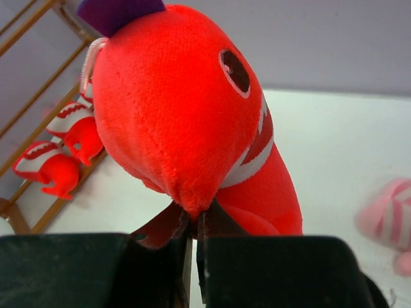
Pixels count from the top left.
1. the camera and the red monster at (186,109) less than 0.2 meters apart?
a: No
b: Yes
b
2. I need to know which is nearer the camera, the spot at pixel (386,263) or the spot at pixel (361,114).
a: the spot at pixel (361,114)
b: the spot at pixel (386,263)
b
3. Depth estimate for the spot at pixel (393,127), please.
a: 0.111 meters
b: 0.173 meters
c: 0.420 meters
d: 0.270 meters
c
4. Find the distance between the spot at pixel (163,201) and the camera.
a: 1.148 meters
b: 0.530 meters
b
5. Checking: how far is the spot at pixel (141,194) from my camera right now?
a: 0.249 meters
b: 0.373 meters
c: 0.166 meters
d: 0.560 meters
d
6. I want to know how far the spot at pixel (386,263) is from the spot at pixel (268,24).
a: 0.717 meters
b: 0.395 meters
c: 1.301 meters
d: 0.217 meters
b
